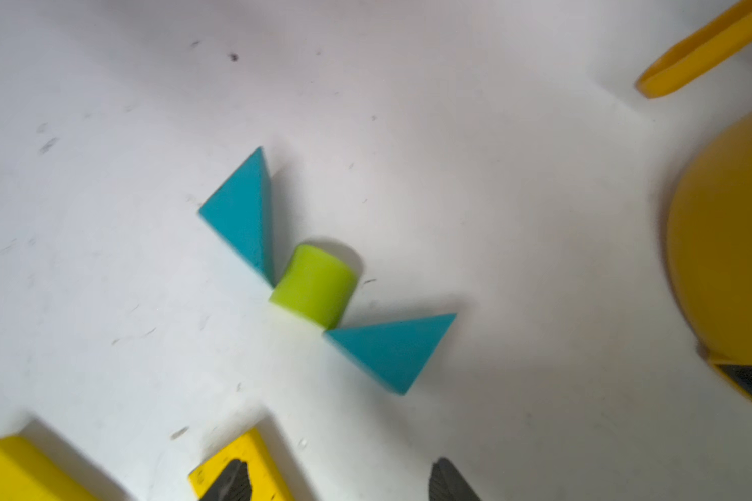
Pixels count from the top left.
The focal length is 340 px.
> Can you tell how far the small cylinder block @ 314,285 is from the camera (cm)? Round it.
15
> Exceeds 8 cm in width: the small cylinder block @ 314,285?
No.
